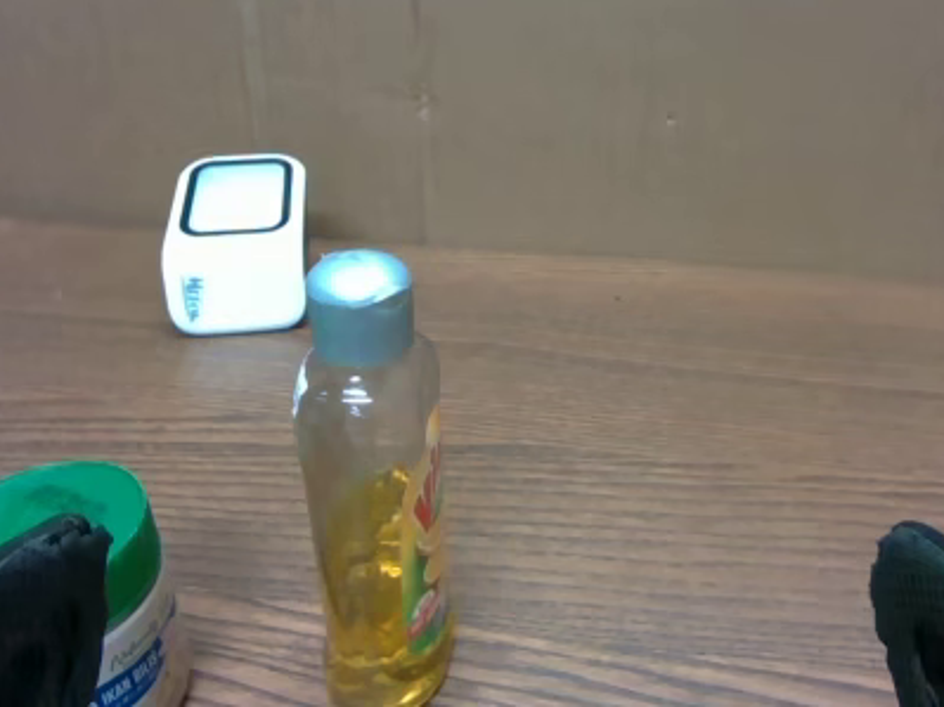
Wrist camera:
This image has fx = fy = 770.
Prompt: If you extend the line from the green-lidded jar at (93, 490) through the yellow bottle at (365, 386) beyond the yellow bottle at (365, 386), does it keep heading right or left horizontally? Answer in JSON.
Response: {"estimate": "right"}

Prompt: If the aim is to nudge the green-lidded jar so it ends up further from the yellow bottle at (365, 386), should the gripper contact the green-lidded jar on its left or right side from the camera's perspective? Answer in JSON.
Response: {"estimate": "right"}

